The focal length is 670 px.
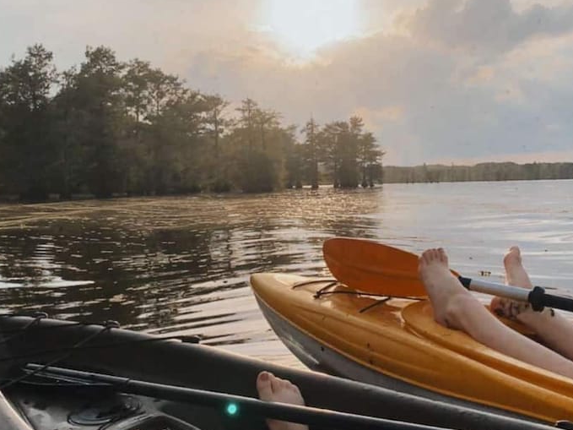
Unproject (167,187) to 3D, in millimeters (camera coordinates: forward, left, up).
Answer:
(50844, 8994, 2048)

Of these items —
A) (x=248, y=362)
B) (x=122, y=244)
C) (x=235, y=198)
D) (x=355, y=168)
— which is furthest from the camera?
(x=355, y=168)

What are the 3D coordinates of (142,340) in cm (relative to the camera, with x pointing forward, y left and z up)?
(360, 77, -67)

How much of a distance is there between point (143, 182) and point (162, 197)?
6.06 m

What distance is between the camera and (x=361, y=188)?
231 ft

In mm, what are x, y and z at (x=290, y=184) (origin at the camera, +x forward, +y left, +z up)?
(69702, -433, 3155)

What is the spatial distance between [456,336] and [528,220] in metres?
15.5

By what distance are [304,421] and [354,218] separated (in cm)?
1804

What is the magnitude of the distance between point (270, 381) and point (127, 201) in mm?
35106

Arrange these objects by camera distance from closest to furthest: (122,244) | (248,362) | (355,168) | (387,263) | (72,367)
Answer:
(248,362) < (72,367) < (387,263) < (122,244) < (355,168)

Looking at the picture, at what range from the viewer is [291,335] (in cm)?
477

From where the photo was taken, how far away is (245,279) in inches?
335

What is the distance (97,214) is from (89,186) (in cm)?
2600

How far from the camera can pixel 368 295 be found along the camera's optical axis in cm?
470

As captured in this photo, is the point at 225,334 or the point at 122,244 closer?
the point at 225,334

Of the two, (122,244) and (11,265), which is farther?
(122,244)

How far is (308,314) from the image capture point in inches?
179

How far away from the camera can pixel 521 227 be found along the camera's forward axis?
16.0 m

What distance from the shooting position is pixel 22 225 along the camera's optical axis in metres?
18.3

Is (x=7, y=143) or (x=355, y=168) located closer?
(x=7, y=143)

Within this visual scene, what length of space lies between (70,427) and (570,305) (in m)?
2.77

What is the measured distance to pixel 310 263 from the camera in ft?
31.7

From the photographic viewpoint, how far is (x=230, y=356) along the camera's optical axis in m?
3.30
